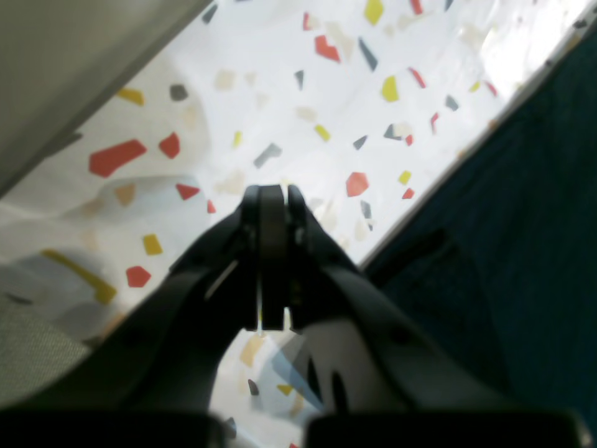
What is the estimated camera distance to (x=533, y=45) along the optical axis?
0.21 m

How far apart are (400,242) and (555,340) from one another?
0.524 ft

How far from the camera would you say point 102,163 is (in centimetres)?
12.4

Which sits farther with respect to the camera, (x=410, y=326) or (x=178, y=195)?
(x=178, y=195)

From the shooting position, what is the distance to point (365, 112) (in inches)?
6.79

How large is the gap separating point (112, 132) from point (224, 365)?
111mm

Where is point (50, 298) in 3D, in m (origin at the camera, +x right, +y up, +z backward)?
(-0.095, -0.028, -0.120)

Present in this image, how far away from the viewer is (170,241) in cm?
13.9

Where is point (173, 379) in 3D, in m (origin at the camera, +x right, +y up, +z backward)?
(-0.025, -0.031, -0.065)

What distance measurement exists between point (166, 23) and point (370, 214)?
128 mm

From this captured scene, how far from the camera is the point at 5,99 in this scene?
0.370ft

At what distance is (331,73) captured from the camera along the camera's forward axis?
0.16 meters

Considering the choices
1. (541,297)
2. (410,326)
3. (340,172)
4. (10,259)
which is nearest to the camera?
(410,326)

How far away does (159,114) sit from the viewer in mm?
130

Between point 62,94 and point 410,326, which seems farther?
point 62,94

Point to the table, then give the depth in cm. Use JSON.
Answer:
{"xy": [301, 113], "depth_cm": 15.8}

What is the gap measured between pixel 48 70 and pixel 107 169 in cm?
4.1

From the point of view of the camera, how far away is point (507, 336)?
0.23 meters
